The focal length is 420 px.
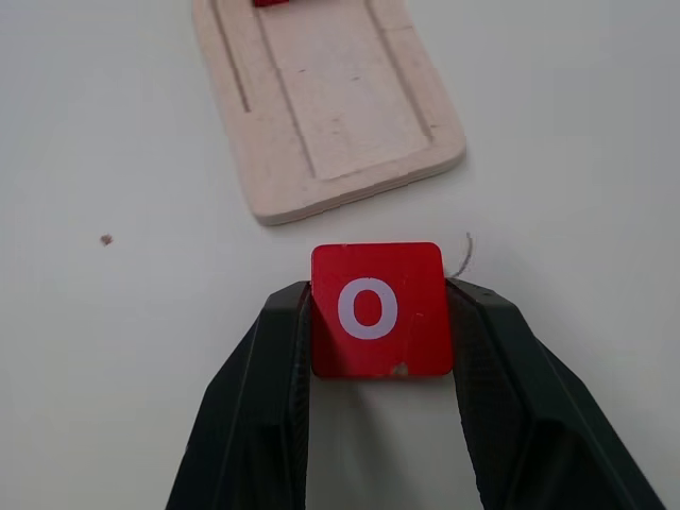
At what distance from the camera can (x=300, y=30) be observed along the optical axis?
137 mm

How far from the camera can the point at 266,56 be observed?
0.437 ft

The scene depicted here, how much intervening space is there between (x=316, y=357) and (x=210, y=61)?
100 mm

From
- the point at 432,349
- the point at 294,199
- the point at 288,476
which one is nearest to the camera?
the point at 288,476

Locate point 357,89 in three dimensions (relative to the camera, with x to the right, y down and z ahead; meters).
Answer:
(0.007, -0.052, 0.132)

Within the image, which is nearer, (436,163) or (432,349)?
(432,349)

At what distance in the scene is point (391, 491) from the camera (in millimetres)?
102

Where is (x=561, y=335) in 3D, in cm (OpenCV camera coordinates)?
(6.1, 2.1, 11.2)

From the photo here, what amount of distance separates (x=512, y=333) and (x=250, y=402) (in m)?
0.044

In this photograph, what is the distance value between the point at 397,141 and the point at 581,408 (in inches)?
3.47

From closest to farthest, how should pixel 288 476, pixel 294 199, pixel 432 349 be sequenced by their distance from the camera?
1. pixel 288 476
2. pixel 432 349
3. pixel 294 199

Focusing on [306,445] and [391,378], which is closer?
[306,445]

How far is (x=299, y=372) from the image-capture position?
68mm

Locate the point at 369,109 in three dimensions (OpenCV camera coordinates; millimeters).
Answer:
(11, -45, 130)

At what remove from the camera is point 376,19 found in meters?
0.138

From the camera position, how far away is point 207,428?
6.0 centimetres

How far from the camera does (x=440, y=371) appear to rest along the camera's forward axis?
9.1cm

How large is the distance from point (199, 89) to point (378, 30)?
0.203 feet

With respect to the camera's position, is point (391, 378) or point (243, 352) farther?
point (391, 378)

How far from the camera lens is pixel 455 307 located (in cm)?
8.9

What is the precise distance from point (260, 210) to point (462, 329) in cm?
6.5

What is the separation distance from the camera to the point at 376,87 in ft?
0.434

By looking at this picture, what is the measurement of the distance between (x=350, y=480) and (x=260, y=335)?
0.054m
